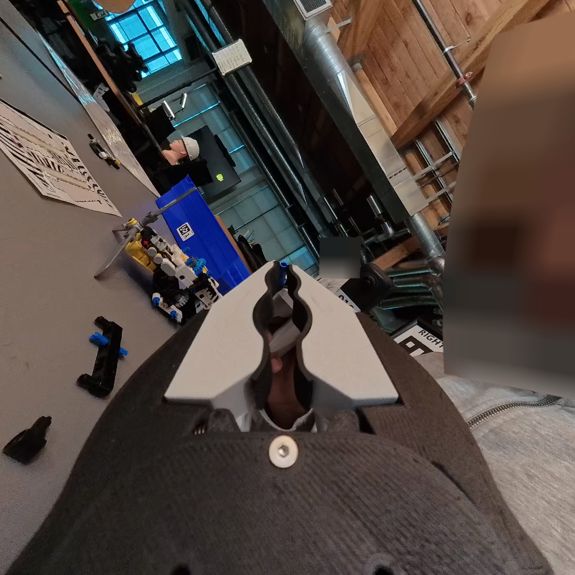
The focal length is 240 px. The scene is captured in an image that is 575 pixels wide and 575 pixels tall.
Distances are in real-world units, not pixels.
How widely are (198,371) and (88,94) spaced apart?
0.85 meters

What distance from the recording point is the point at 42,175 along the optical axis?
197mm

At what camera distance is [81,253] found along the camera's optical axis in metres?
0.19

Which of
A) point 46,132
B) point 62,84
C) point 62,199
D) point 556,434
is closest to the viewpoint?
point 556,434

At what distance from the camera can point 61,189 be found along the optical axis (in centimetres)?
21.3

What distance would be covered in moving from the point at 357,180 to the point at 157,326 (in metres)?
4.41

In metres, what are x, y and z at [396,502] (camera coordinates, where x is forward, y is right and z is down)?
(0.043, 0.020, 0.039)

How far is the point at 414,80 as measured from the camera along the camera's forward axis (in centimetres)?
265.8

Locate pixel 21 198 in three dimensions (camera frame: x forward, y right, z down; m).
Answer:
(0.161, -0.178, -0.059)

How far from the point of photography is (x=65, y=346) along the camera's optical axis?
128 mm

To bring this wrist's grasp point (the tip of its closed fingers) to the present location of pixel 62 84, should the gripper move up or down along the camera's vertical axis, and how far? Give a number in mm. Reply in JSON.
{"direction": "up", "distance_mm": 344}

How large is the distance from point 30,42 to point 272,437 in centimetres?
68.7

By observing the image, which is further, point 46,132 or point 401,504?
point 46,132

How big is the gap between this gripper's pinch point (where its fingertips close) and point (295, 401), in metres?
0.17

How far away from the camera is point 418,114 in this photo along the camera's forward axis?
242.6 centimetres

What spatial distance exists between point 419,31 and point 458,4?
410 millimetres

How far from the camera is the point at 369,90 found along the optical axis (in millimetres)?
3177

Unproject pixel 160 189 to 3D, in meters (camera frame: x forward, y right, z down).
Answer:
(2.321, -1.220, -0.946)

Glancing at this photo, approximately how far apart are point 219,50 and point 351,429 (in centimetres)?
331.2

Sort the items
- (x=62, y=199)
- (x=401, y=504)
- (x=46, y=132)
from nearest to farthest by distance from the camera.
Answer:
(x=401, y=504), (x=62, y=199), (x=46, y=132)

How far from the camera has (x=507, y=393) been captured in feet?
0.71

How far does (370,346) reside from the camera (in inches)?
3.14

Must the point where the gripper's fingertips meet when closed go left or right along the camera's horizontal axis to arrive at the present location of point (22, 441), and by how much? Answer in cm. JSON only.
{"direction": "left", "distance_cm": 9.1}

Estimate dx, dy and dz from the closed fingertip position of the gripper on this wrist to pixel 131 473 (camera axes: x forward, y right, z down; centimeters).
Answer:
(-10.6, -3.1, 5.1)

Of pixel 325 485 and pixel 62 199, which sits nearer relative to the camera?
pixel 325 485

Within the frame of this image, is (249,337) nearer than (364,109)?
Yes

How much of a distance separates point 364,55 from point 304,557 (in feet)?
14.16
